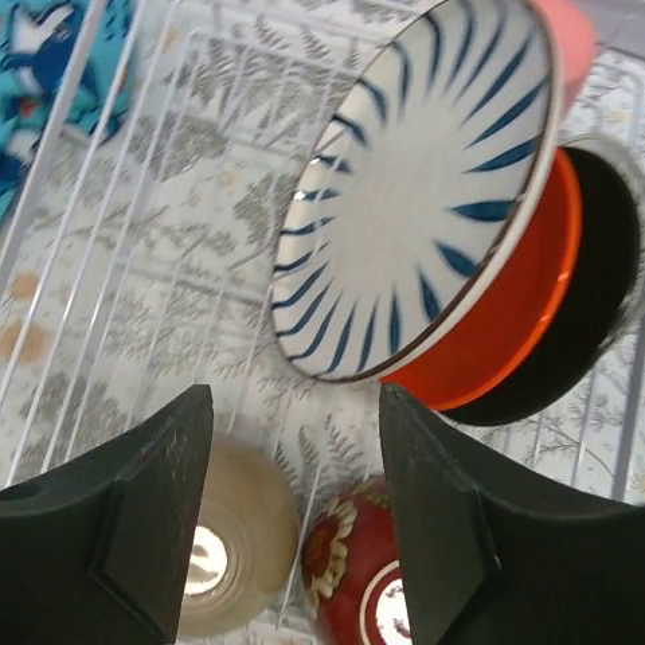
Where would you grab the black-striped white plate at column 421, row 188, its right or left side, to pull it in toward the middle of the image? left
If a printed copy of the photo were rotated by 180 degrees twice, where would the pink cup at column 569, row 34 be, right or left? right
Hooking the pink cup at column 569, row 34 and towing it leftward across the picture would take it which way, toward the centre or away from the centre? toward the centre
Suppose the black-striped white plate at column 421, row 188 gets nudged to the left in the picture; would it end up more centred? yes
